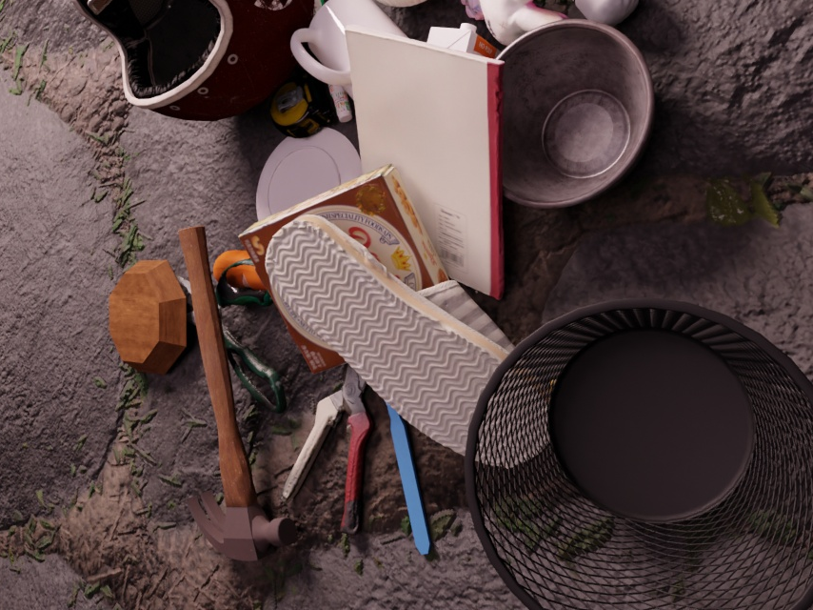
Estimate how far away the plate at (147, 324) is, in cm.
95.0
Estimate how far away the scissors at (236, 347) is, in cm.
87.5
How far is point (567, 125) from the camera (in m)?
0.651
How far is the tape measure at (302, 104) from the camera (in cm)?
86.3
